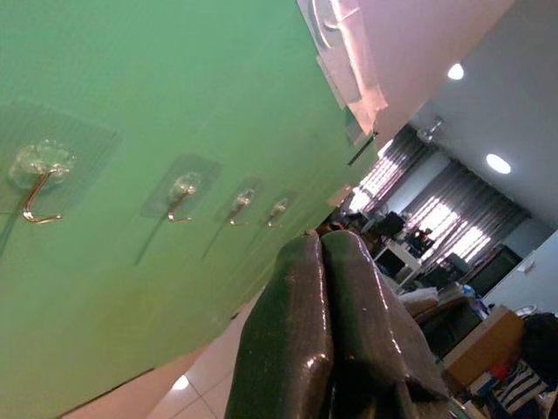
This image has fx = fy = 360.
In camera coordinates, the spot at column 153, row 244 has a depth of 28.2 cm.
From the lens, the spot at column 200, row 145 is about 23.6 cm away.
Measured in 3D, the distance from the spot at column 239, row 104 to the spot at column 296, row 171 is 17.3 cm.
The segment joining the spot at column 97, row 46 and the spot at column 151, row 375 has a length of 55.0 cm.
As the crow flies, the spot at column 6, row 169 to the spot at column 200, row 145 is 11.0 cm.
